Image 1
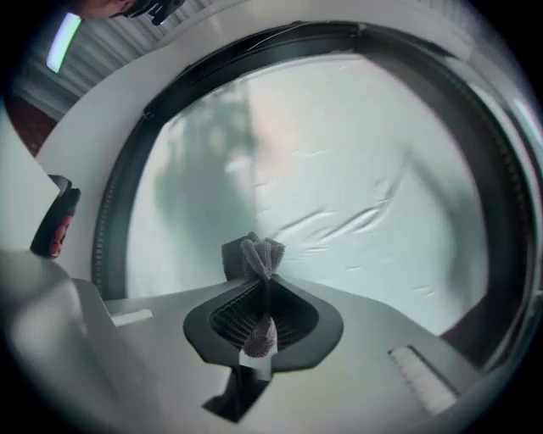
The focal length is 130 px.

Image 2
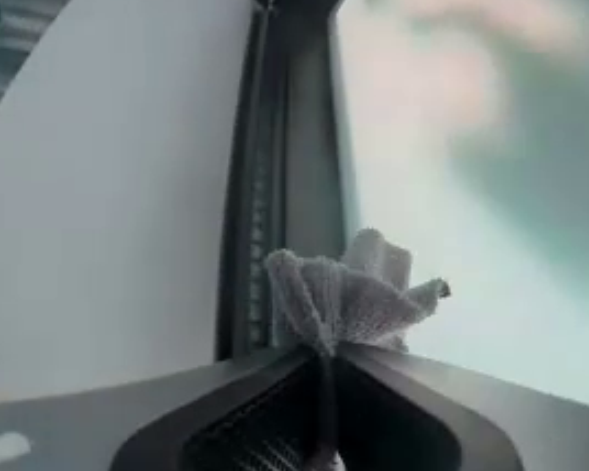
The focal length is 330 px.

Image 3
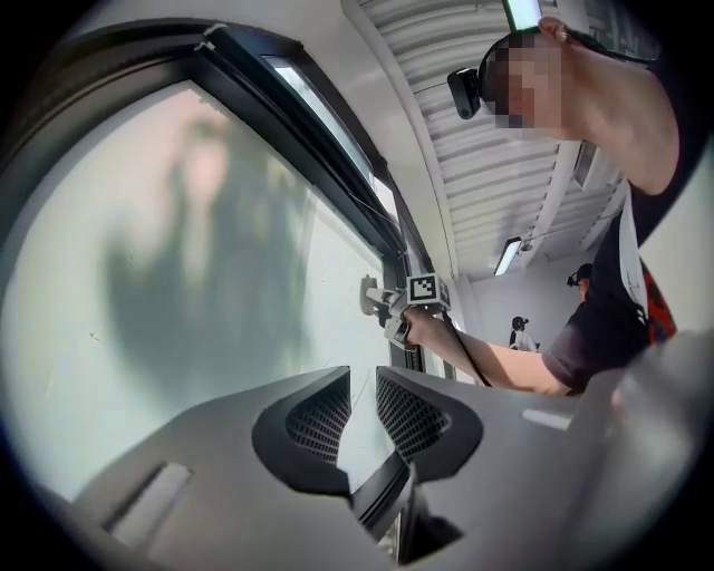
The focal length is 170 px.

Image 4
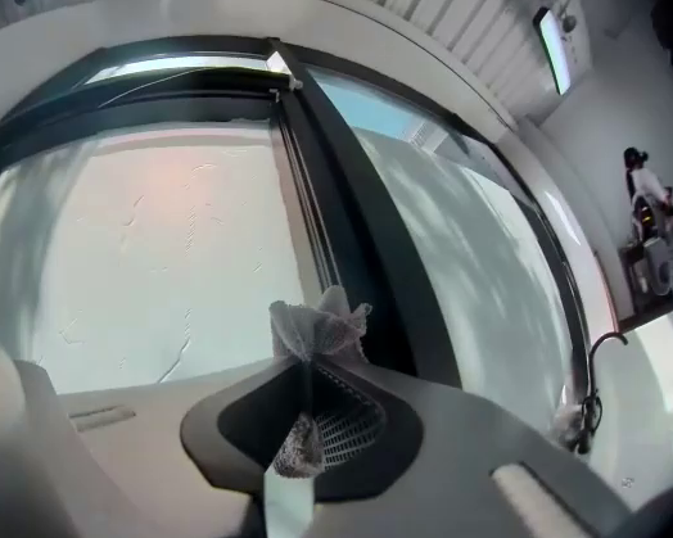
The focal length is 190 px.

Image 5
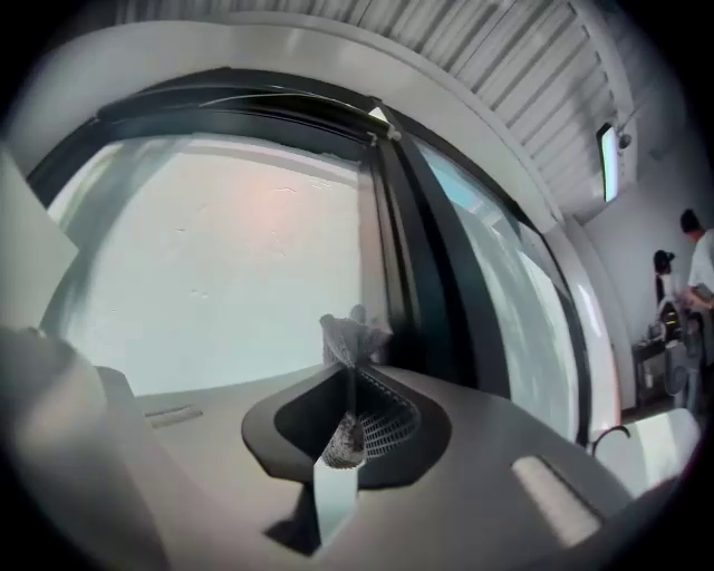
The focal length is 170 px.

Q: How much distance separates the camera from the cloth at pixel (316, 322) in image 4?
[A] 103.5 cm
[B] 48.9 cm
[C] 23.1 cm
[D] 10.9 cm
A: D
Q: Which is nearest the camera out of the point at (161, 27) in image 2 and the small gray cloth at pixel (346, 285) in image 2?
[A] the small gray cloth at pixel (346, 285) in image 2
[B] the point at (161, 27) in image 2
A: A
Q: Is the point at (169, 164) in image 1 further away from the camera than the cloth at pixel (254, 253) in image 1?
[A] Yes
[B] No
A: A
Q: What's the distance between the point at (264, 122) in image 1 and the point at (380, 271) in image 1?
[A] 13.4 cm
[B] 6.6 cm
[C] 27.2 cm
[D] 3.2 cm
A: C
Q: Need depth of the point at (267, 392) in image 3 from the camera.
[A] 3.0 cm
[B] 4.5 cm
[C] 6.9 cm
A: C
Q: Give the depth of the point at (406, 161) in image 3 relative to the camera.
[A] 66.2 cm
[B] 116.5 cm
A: B
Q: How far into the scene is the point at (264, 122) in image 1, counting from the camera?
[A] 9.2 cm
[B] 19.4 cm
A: B
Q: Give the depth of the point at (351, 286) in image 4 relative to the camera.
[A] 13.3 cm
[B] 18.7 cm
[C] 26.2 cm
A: B
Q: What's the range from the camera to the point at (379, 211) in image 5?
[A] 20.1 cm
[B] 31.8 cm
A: A
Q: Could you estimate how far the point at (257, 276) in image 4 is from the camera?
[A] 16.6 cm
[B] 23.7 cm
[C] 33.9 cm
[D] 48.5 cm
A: B
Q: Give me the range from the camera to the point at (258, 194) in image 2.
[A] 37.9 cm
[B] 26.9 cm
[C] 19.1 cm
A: B
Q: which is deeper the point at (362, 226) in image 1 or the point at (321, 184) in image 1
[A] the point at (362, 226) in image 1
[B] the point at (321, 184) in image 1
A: B
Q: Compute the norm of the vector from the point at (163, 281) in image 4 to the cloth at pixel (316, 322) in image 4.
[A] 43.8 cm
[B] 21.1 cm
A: B
